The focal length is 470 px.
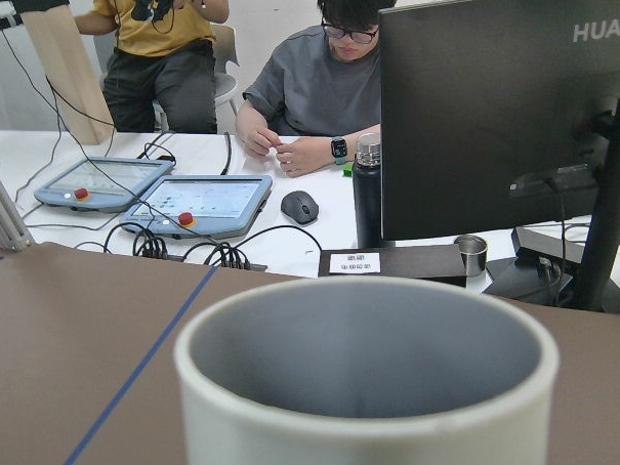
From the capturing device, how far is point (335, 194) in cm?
107.5

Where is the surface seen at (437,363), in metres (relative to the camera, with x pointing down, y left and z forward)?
(0.037, -0.036, 0.135)

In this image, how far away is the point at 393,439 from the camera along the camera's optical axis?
0.077 m

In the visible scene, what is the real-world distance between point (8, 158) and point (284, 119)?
884 mm

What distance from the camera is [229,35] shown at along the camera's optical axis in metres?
1.886

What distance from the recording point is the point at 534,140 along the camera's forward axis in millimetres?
596

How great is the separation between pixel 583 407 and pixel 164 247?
0.705 metres

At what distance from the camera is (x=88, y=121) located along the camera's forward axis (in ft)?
4.784

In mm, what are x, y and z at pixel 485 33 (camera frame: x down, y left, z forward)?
(-216, -190, 513)

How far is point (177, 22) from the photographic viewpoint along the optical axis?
5.763ft

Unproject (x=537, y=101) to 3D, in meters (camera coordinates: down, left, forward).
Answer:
(-0.156, -0.272, 0.564)

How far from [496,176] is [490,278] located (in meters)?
0.220

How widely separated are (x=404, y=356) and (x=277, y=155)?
103.8cm

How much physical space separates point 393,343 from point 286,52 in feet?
4.407

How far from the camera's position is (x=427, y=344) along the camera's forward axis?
0.136 m

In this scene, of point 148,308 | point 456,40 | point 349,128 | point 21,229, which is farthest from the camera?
point 349,128

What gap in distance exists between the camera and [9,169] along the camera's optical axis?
1423mm

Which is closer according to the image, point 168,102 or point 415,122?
point 415,122

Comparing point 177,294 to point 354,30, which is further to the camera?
point 354,30

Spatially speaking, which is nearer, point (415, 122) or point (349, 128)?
point (415, 122)

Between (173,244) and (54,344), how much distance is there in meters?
0.360

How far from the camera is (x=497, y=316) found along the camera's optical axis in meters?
0.119

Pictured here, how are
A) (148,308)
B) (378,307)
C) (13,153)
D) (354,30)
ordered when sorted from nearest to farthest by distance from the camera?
(378,307), (148,308), (354,30), (13,153)
